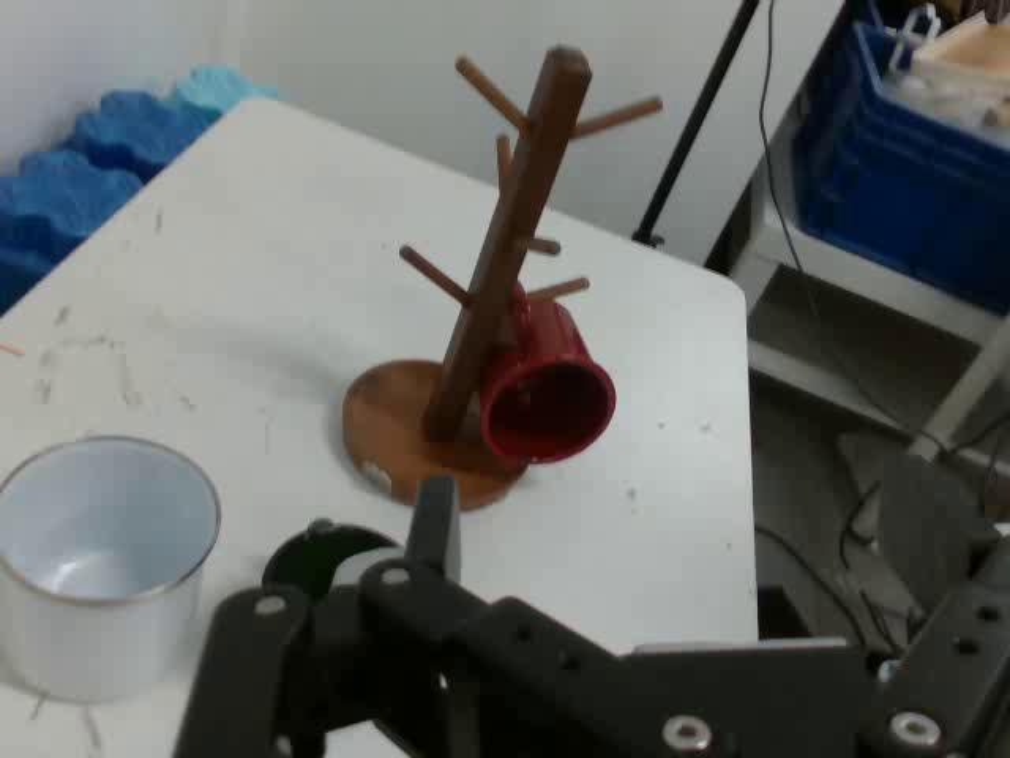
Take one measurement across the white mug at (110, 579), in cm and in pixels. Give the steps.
Real span: about 13.7 cm
Edges: (110, 436), (110, 700)
Span in the image = 700 - 436 = 264 px
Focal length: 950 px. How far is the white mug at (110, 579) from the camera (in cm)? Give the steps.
Depth = focal length * real span / span in the image = 950 * 13.7 / 264 = 49.3 cm
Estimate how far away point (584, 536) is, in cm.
72.6
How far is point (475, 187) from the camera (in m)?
1.09
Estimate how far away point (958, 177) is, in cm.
143.7
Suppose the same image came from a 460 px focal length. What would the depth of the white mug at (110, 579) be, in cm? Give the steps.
Depth = focal length * real span / span in the image = 460 * 13.7 / 264 = 23.9 cm
